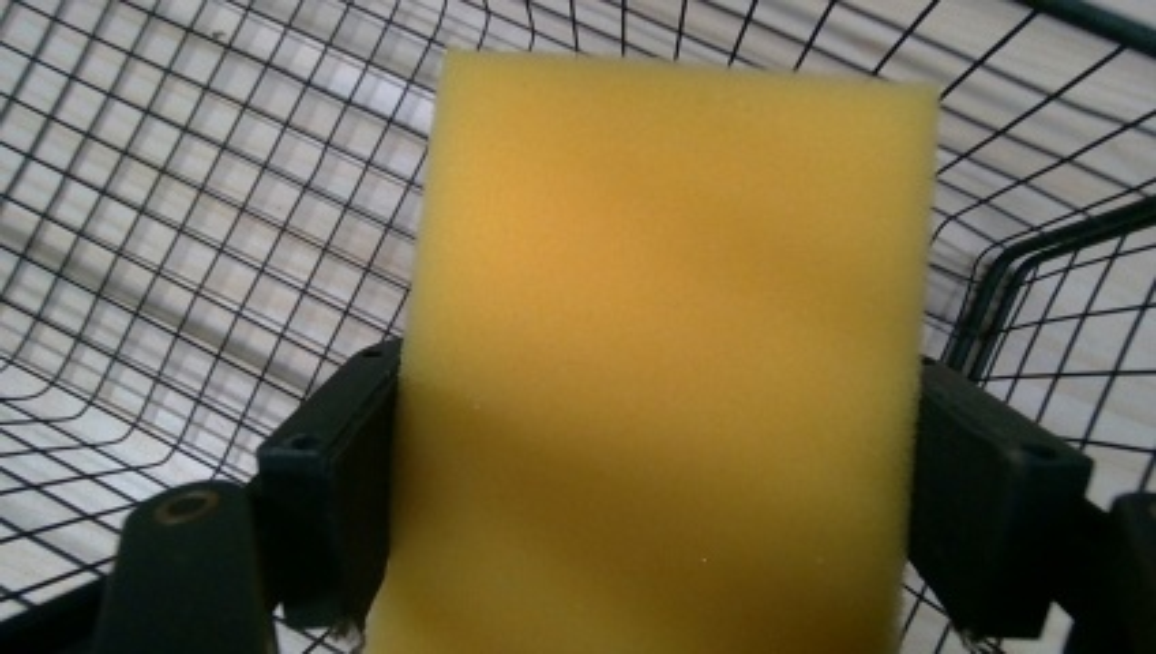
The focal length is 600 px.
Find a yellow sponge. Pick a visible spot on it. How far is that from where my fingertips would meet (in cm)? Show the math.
Where the fingertips would meet: at (623, 361), depth ≈ 11.2 cm
Yellow sponge: at (669, 358), depth ≈ 7.6 cm
Ahead = object depth − fingertip depth = 7.6 − 11.2 = -3.6 cm
Right of the fingertips ≈ 0.3 cm
Down from the fingertips ≈ -0.2 cm
Distance = √(ahead² + right² + down²) = √((-3.6)² + 0.3² + (-0.2)²) = 3.6 cm
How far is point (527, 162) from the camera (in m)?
0.078
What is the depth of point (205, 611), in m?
0.049
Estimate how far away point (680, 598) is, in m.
0.076
